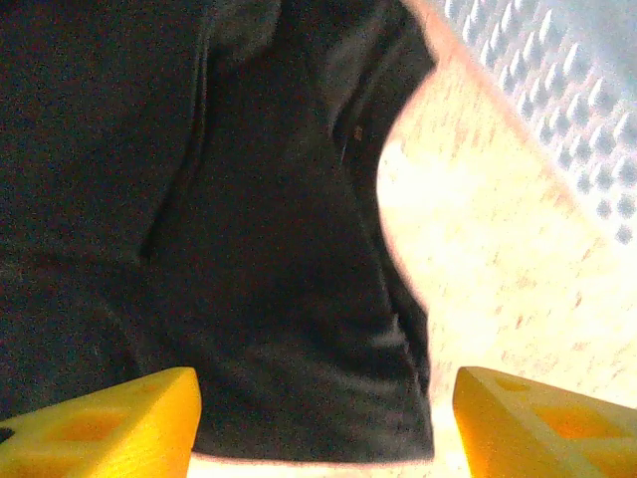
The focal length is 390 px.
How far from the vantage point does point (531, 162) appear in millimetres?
206

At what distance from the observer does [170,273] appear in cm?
21.6

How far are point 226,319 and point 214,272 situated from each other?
26 mm

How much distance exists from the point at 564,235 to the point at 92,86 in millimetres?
272

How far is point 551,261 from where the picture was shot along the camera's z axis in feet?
0.67

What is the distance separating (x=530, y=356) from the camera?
20.6cm

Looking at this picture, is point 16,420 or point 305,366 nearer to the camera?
point 16,420

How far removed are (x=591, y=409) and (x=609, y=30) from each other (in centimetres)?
11.9

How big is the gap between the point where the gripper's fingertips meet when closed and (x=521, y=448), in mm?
43

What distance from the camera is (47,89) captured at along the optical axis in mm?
221

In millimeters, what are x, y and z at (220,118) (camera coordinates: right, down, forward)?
(-55, -69, 214)

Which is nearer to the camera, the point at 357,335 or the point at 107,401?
the point at 107,401

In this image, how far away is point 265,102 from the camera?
20.9 centimetres

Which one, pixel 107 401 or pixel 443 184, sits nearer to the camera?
pixel 107 401

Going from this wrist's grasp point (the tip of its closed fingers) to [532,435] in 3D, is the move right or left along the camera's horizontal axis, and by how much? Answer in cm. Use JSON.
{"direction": "right", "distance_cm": 3.2}

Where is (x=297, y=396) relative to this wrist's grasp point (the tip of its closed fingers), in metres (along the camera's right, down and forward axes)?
(-0.013, 0.046, 0.112)

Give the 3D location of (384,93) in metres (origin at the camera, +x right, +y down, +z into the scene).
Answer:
(0.035, -0.080, 0.208)

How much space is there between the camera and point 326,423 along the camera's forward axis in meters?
0.21

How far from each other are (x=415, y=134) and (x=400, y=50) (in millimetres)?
45

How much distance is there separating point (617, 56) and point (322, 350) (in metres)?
0.17

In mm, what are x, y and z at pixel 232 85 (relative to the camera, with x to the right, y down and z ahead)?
(-48, -87, 214)

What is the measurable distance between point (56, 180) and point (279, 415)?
17.9 centimetres

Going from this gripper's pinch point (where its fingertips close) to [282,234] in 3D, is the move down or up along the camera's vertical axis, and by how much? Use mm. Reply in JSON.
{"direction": "up", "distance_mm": 39}

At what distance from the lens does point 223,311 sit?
21.2 cm

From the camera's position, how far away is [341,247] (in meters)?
0.20
